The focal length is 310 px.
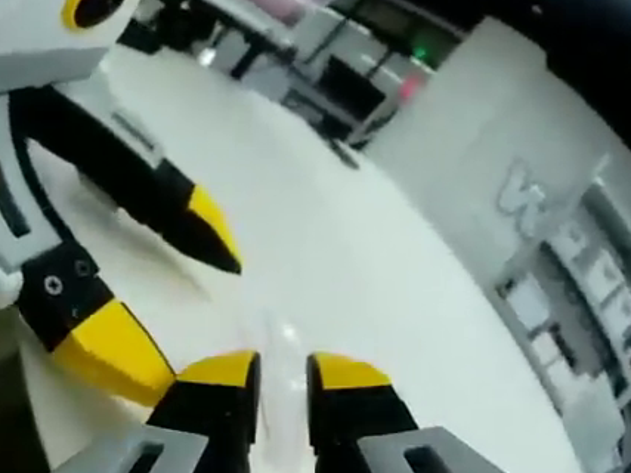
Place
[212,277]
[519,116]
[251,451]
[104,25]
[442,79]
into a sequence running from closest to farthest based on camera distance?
[104,25], [251,451], [212,277], [519,116], [442,79]

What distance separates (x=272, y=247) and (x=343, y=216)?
20.6 centimetres

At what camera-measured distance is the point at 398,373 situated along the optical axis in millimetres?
259

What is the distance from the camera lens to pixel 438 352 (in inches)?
14.06

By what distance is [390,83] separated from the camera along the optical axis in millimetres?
3343

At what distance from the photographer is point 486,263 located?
2463mm

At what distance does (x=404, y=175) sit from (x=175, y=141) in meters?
2.764

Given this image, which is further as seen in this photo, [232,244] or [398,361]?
[398,361]

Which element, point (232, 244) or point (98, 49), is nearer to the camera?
point (98, 49)

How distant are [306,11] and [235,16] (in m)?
0.145

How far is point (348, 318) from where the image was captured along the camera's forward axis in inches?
10.39

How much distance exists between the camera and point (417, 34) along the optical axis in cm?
309.3

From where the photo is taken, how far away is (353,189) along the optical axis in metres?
0.602

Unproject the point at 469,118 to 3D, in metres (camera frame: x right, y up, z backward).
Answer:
(1.436, 1.023, -2.479)

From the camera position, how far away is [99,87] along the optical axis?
0.112 m

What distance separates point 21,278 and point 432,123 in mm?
3030

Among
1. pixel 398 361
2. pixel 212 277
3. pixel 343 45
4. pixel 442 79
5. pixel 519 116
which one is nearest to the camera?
pixel 212 277

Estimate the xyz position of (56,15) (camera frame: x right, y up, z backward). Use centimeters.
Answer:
(-7.5, 6.5, -5.1)

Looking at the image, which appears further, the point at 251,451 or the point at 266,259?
the point at 266,259

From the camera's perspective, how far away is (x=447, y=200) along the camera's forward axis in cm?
264.3

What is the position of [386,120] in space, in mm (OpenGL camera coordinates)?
(701, 1088, -2806)

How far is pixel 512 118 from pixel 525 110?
17.3 cm
